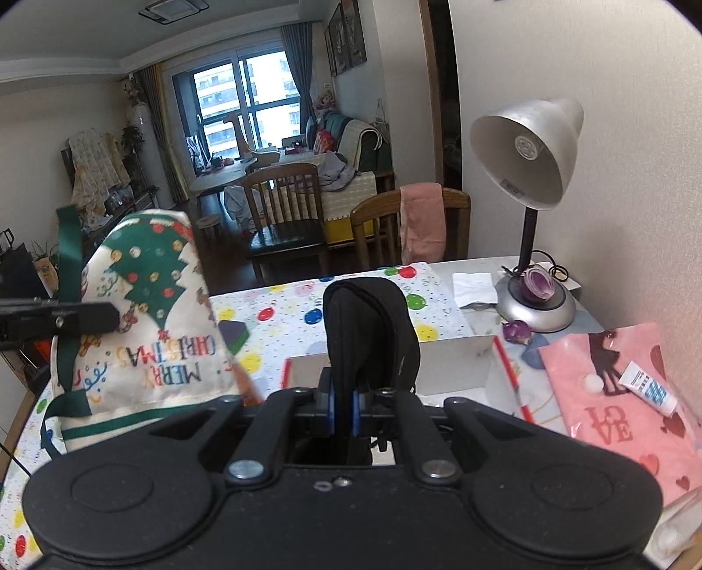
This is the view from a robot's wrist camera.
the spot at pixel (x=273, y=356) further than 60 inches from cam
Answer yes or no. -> No.
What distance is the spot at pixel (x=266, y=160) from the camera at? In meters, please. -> 3.989 meters.
